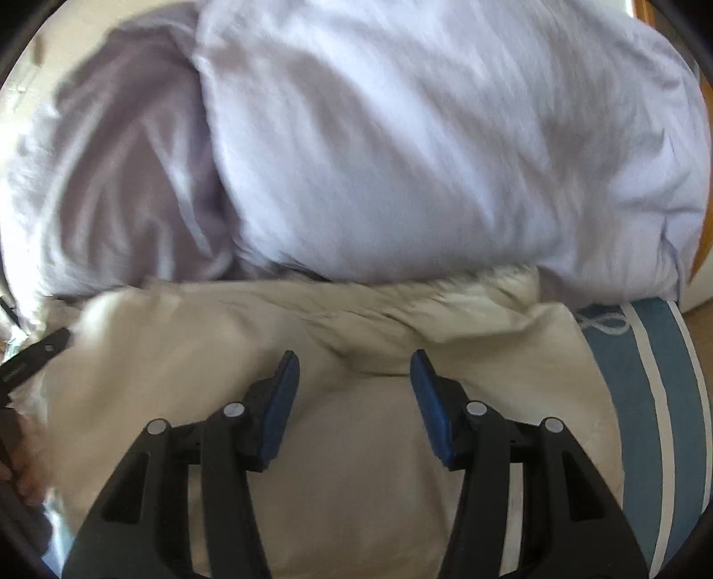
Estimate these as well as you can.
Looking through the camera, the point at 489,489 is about 0.045 metres away.
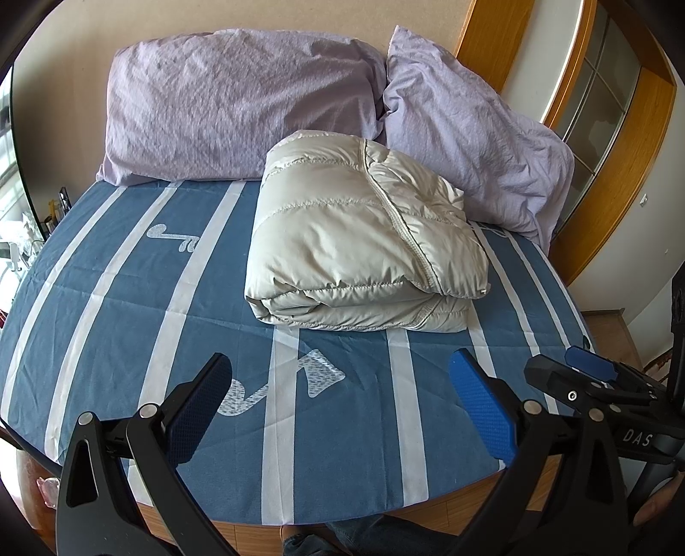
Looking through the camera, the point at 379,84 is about 0.438 metres away.
